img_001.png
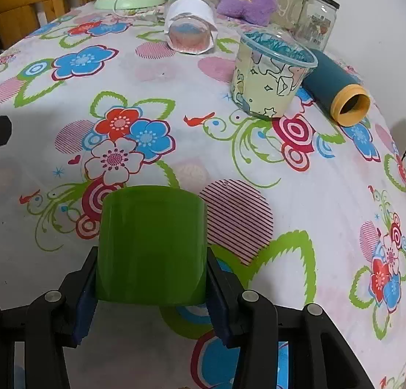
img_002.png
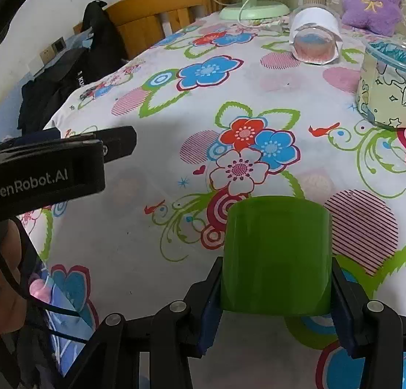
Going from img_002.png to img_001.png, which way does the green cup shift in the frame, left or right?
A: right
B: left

B

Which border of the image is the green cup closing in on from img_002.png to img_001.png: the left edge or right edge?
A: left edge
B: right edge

A

